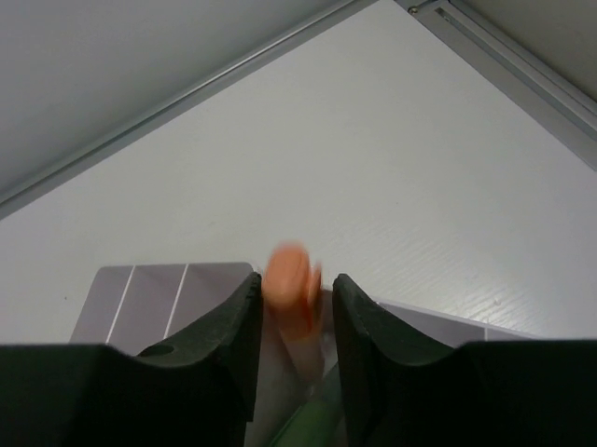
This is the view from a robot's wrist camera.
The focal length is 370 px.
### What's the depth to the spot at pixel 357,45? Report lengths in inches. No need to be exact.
I'd estimate 15 in.

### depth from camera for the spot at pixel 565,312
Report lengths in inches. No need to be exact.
Close to 10 in.

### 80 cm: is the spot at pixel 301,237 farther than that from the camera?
no

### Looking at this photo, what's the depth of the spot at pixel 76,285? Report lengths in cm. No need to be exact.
The camera is 33 cm from the spot at pixel 76,285.

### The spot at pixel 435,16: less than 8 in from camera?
no

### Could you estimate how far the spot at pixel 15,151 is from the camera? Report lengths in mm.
404 mm.

